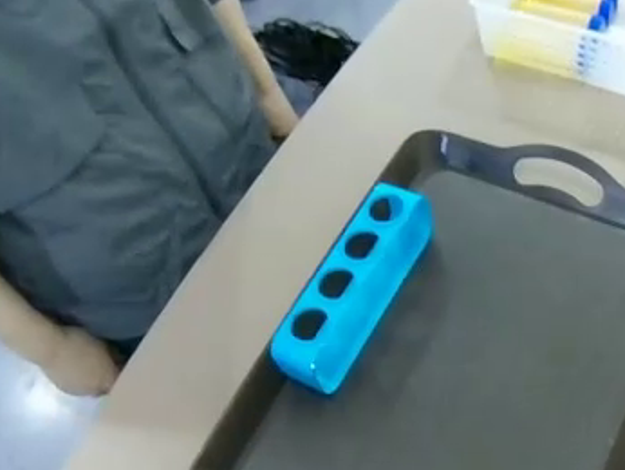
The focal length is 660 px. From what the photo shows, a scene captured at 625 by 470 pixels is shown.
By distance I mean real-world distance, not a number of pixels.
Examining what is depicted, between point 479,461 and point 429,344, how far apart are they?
0.10 metres

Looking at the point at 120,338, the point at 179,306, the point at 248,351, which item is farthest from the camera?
the point at 120,338

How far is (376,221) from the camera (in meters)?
0.51

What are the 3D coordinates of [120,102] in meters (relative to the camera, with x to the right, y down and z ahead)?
(-0.174, -0.121, 0.570)

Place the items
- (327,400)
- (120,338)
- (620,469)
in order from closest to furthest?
(620,469), (327,400), (120,338)

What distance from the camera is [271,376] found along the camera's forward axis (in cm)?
50.2

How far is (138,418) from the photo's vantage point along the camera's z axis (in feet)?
1.75

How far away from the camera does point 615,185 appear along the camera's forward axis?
51.9 centimetres

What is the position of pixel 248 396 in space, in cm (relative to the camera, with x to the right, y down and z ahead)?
(-5.0, 12.1, 48.8)

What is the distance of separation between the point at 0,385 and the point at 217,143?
1.45 m

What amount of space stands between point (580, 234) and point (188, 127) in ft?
1.25

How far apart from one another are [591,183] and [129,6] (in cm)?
43.6

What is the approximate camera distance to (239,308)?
0.57 metres

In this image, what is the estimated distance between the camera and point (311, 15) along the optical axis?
7.532ft

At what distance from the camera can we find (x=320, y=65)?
6.437ft

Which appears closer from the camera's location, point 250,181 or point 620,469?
point 620,469

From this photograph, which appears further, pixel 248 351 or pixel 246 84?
pixel 246 84

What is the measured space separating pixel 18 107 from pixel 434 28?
0.46 meters

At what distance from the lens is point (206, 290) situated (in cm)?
59.2

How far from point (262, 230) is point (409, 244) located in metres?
0.15

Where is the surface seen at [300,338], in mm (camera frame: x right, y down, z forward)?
(-9, 77, 485)

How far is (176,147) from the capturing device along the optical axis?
0.63 meters
